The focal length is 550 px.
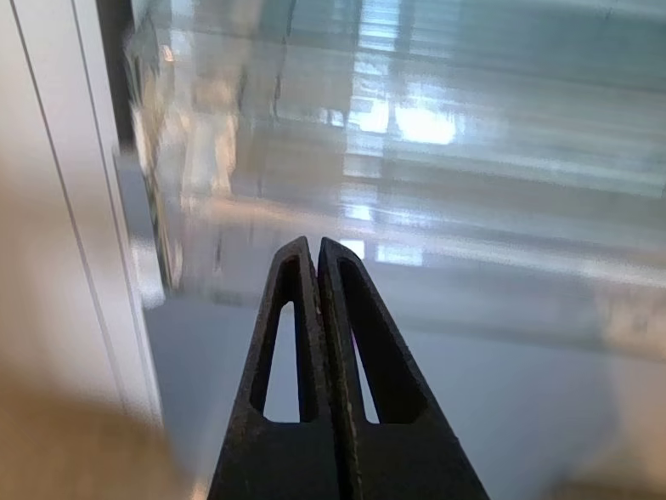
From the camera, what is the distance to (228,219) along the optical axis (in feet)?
1.558

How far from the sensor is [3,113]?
1.615ft

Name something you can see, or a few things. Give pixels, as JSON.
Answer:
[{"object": "drawer", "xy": [446, 153]}]

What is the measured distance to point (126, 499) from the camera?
0.958m

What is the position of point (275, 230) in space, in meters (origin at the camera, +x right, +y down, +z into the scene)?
(-0.053, -0.016, 0.480)

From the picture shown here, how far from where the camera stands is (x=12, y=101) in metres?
0.483

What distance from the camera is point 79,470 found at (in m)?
0.975

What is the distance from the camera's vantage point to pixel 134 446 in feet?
3.334

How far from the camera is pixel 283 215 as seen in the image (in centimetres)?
46.8

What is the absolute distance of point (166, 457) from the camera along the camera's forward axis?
40.04 inches
